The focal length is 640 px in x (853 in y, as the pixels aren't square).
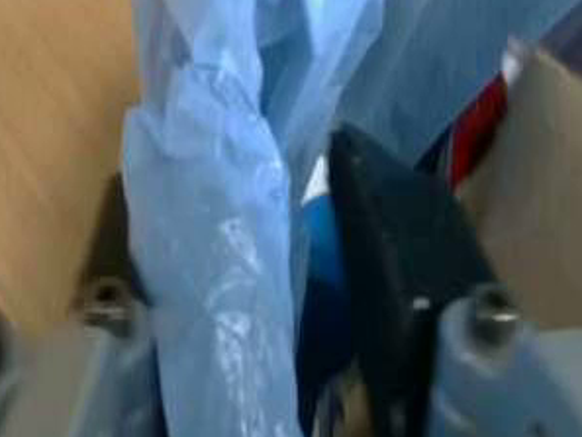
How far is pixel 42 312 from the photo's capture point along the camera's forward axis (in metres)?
0.322

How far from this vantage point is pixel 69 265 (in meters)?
0.327

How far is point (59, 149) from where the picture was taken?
1.097ft

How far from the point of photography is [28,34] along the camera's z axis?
1.125 feet

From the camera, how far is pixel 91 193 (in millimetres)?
334

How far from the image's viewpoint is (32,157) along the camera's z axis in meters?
0.331

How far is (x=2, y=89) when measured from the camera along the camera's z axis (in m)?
0.335
